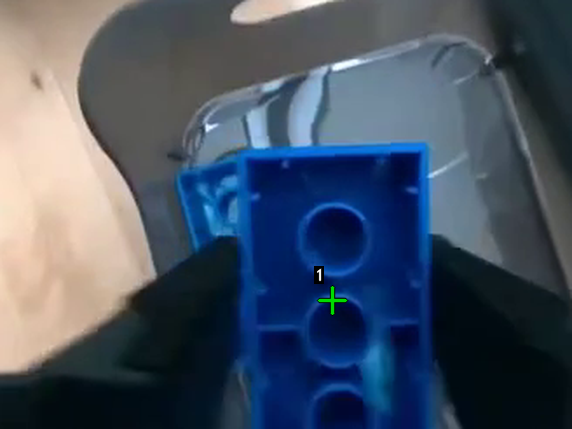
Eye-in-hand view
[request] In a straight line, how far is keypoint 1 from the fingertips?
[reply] About 15 mm.
